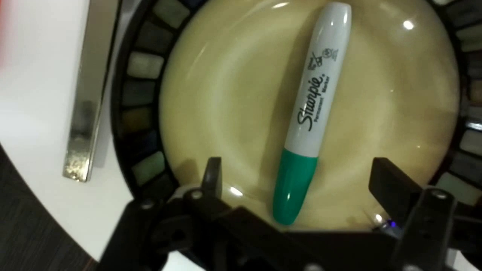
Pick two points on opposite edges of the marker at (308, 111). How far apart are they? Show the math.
Physical size ≈ 2.1 cm
Endpoints: (293, 108), (328, 117)
Size in pixels = √((328 − 293)² + (117 − 108)²) = 36 px
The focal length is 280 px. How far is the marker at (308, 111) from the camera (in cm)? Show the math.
Depth = focal length × physical size / size in pixels = 280 × 2.1 / 36 = 16.3 cm
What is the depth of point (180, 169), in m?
0.165
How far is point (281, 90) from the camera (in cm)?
17.6
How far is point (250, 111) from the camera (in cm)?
17.8
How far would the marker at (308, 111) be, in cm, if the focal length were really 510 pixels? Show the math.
Depth = focal length × physical size / size in pixels = 510 × 2.1 / 36 = 29.8 cm
